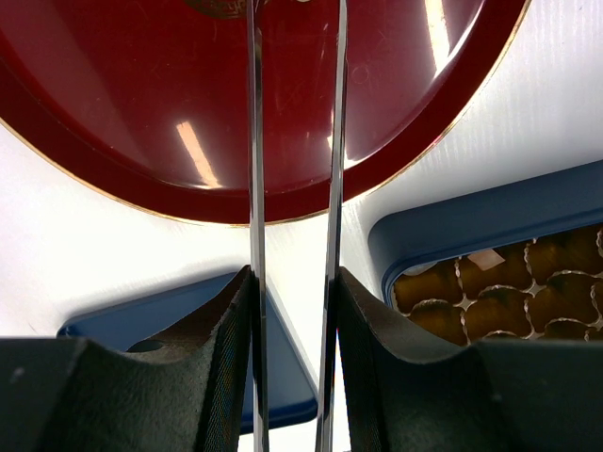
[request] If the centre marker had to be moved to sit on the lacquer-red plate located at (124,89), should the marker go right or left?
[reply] left
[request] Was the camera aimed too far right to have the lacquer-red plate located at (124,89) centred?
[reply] yes
